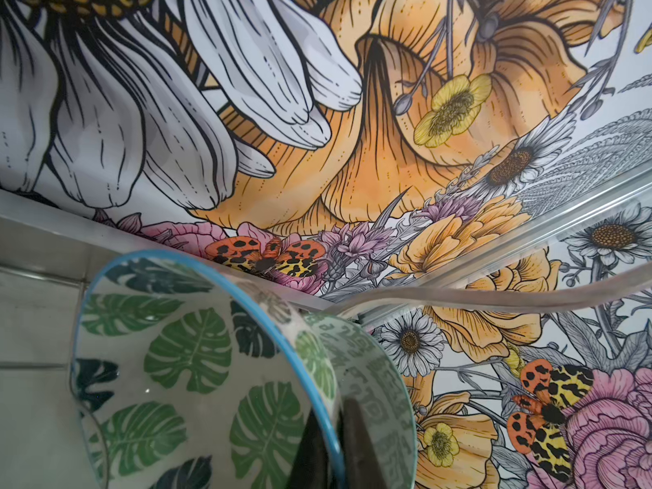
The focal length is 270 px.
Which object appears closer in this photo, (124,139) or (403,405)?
(403,405)

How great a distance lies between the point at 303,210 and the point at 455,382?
41.6 cm

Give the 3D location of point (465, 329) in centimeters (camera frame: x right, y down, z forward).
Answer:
(25.8, 14.9, 49.0)

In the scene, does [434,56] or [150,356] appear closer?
[150,356]

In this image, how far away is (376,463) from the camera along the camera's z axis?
0.061 m

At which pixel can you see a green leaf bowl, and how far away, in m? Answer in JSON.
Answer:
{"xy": [188, 359], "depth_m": 0.134}

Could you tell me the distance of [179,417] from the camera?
0.430ft

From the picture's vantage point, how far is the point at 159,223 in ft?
0.777

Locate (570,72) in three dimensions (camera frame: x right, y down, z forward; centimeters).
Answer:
(20.7, -13.6, 23.2)

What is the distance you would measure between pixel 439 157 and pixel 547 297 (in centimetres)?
15.8

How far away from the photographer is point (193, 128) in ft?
0.593

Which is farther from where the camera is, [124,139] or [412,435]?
[124,139]

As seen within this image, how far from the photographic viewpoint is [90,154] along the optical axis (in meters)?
0.176

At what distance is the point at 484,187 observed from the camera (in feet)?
1.101

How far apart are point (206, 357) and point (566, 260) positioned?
556mm

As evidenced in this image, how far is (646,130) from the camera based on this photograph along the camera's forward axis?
34.0 centimetres

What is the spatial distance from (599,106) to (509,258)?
258 millimetres

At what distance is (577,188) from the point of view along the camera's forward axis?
413 mm
